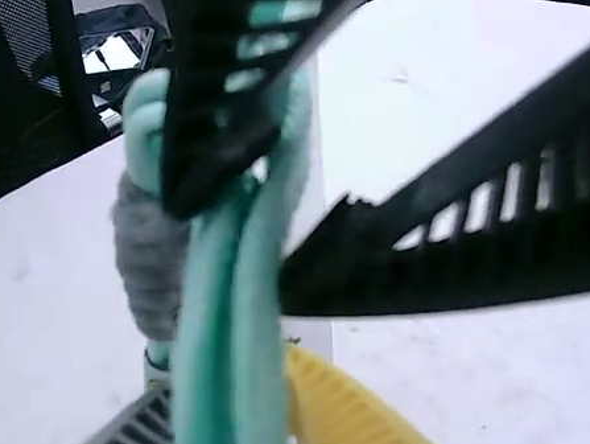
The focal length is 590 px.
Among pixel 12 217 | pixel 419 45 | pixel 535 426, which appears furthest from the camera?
pixel 419 45

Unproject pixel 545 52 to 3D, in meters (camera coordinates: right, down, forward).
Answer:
(0.236, -0.160, 0.576)

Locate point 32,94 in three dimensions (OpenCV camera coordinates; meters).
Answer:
(-0.324, -0.157, 0.735)

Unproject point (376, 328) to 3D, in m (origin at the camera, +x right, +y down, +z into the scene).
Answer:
(0.046, 0.060, 0.337)

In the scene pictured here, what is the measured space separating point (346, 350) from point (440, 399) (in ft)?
0.187

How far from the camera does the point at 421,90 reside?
1.826 ft

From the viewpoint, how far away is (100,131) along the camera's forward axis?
863 mm

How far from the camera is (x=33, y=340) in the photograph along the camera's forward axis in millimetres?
374

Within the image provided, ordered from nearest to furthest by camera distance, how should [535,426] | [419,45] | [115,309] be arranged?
[535,426] < [115,309] < [419,45]

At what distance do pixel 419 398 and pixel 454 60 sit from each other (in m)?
0.398

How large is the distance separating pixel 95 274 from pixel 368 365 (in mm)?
209

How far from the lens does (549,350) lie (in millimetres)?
308

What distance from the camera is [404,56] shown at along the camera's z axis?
62.1cm

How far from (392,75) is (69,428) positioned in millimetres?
432

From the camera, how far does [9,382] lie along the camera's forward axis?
0.349m

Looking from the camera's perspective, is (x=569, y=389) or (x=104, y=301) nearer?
(x=569, y=389)

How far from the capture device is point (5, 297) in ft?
1.353

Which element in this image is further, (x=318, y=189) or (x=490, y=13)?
(x=490, y=13)

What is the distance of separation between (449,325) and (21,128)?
612mm

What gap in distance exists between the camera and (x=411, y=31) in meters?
0.667

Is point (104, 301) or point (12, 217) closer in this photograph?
point (104, 301)

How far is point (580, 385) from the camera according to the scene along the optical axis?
29.0 cm

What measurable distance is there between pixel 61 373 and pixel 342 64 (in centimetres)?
42.4
